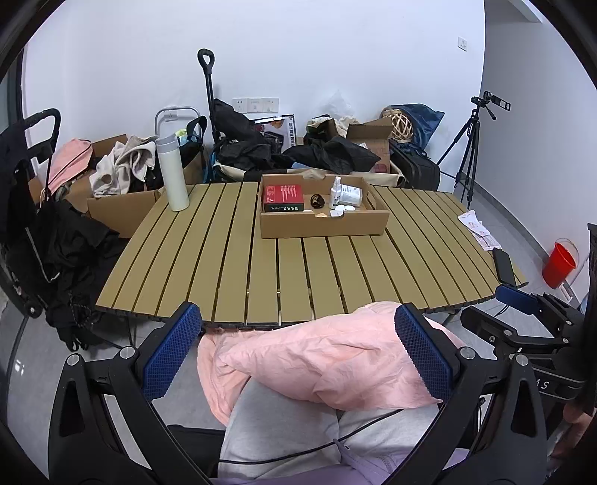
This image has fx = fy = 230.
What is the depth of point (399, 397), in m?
0.214
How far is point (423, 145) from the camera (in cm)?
105.6
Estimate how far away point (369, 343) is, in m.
0.245
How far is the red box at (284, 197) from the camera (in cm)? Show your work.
True size ≈ 10.7 cm
Edges: (263, 199), (302, 197)
Size in pixels = sqrt((302 - 263)^2 + (199 - 197)^2) = 39 px
Distance from the camera = focal length * true size / size in pixels = 230 * 10.7 / 39 = 63.1 cm
